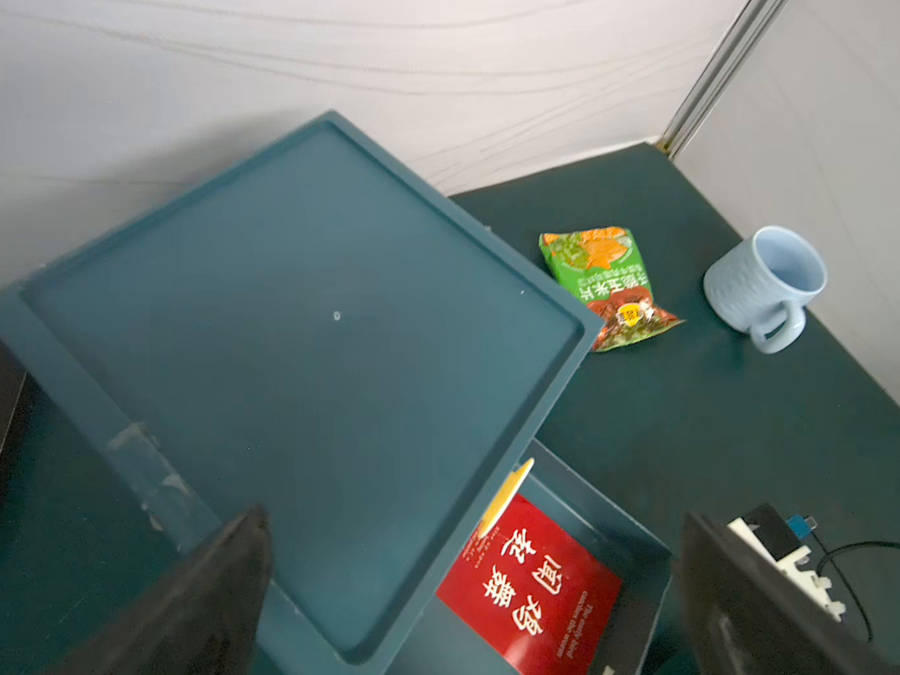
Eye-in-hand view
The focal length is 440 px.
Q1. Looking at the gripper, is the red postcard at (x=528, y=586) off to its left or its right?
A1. right

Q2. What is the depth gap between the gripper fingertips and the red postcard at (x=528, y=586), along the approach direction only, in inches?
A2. 6.0

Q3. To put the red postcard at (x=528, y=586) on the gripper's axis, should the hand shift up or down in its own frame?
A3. down

